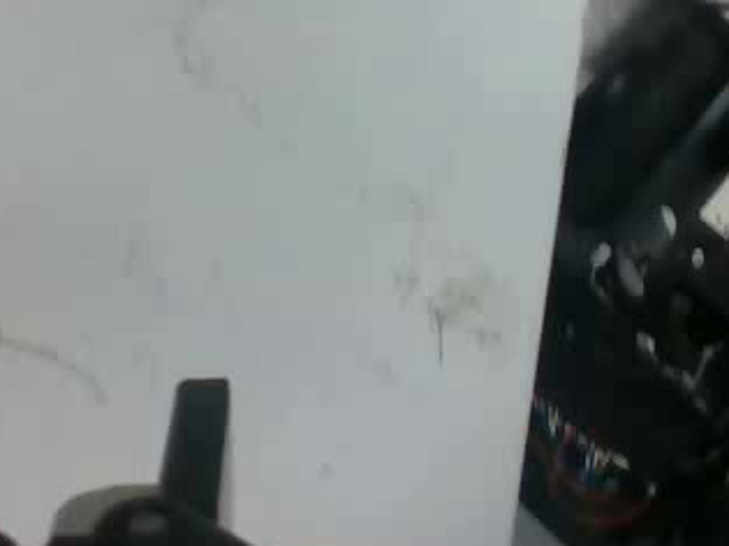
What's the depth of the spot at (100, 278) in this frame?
52.0 cm.

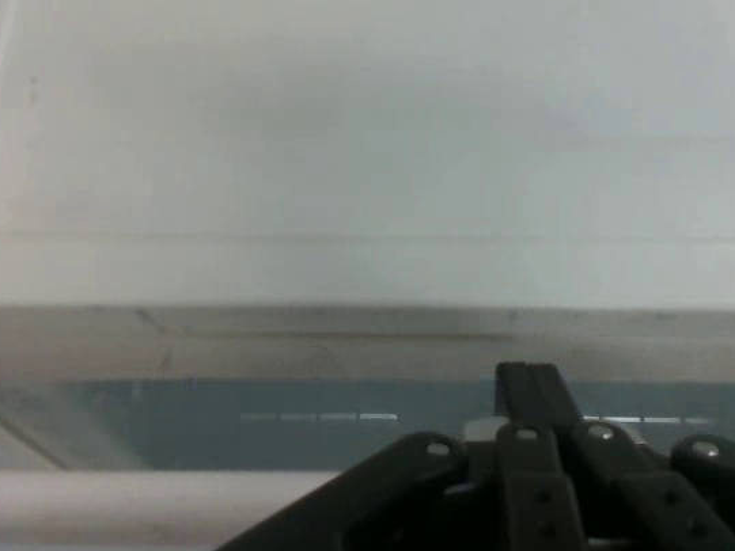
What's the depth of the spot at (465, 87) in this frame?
24.9 cm.

